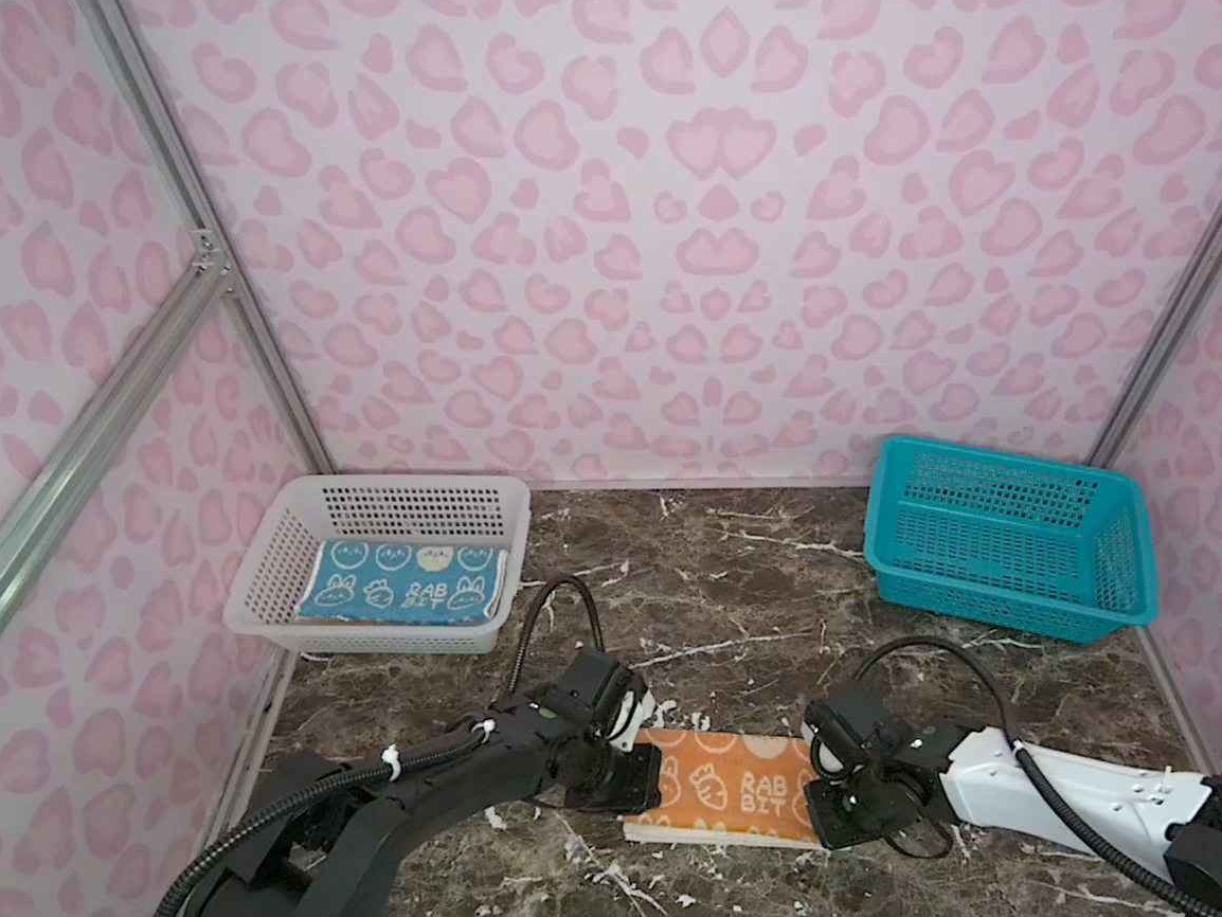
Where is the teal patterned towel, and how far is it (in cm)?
(346, 579), 107.1 cm
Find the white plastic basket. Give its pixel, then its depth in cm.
(409, 561), 108.7 cm
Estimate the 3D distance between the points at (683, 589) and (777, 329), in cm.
37.6
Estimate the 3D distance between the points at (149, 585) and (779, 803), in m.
0.737
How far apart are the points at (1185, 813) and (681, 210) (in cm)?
79.6
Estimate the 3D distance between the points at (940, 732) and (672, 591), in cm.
51.4
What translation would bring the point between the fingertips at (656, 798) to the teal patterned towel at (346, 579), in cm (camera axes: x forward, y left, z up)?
18.5, 42.2, 23.9
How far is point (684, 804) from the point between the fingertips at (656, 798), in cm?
3.3
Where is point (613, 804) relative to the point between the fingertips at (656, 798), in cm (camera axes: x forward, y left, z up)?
-9.5, 4.0, 2.4
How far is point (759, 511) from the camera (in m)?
1.198
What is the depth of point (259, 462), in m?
1.075
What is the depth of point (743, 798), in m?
0.895
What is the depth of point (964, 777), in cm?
59.9
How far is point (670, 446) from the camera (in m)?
1.214
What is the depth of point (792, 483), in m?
1.250
